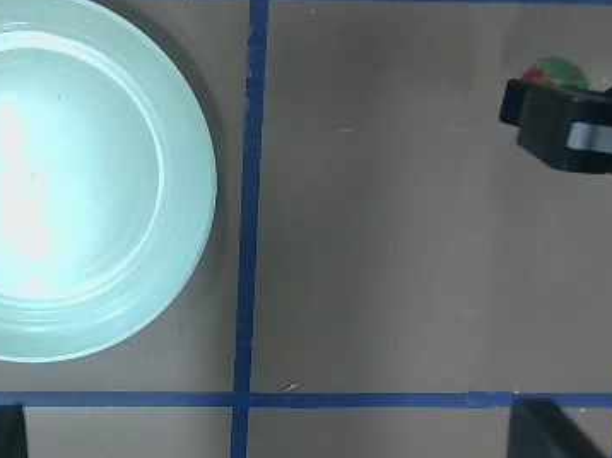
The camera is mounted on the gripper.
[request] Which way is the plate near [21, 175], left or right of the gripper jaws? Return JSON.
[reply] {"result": "left"}
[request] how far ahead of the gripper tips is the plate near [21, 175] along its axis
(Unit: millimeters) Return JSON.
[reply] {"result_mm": 271}
